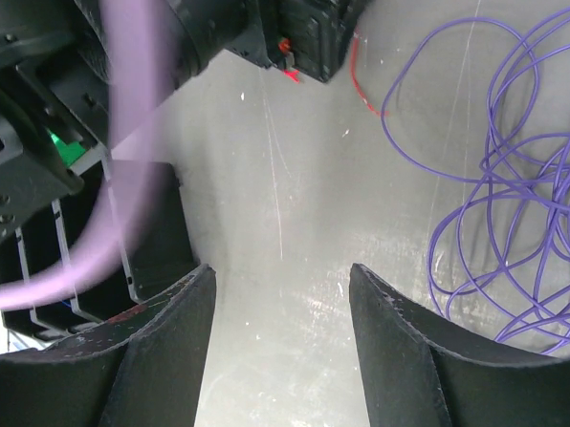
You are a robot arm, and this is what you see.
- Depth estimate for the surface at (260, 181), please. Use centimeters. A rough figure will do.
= 33
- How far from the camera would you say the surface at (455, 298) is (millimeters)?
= 240
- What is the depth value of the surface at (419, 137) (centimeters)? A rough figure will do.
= 25
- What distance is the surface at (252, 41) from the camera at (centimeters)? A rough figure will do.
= 22
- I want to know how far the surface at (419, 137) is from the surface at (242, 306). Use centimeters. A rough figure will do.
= 22
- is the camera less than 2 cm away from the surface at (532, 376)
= No.
